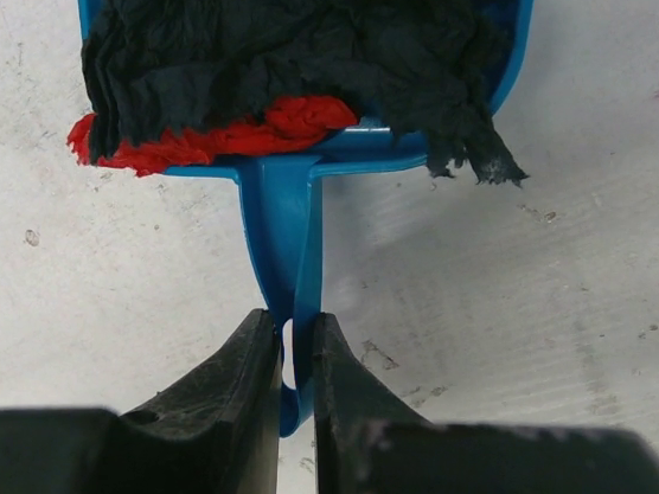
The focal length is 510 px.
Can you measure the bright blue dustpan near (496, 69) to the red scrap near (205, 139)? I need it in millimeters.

70 mm.

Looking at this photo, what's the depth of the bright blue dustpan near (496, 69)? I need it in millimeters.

118 mm.

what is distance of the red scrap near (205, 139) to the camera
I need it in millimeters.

128 mm.

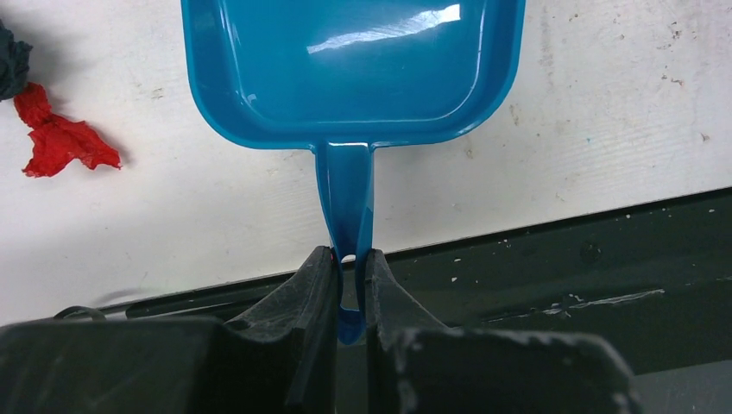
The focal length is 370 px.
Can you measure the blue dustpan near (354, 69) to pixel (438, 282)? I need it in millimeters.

177 mm.

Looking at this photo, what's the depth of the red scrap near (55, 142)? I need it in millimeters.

222 mm.

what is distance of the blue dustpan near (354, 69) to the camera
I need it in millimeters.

144 mm.

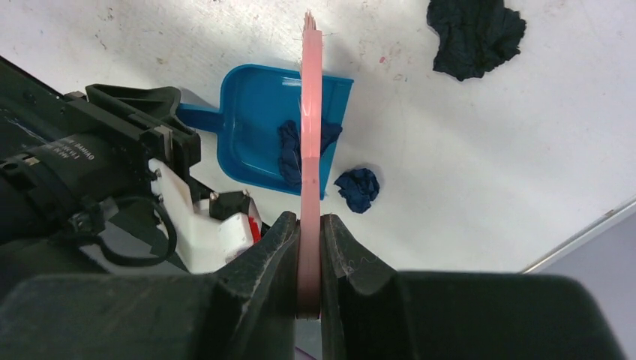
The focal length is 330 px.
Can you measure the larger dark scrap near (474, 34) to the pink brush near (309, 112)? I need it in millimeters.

168 mm.

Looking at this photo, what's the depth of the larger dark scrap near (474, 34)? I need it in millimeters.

242 mm.

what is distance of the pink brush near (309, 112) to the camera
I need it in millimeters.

156 mm.

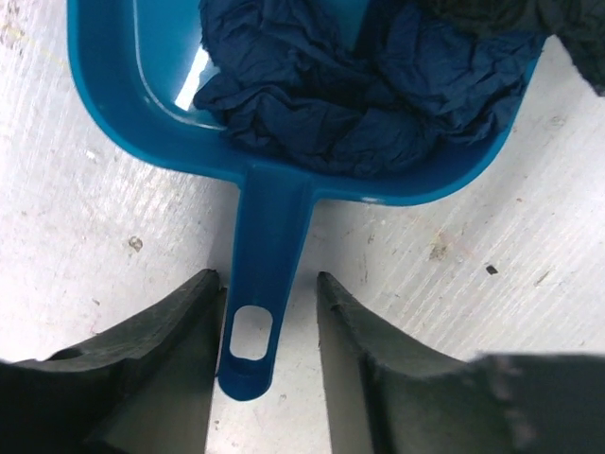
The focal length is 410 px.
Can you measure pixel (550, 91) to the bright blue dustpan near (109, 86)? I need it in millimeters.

132 mm.

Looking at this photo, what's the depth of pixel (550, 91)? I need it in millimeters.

131 mm.

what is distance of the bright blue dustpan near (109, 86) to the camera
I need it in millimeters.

108 mm.

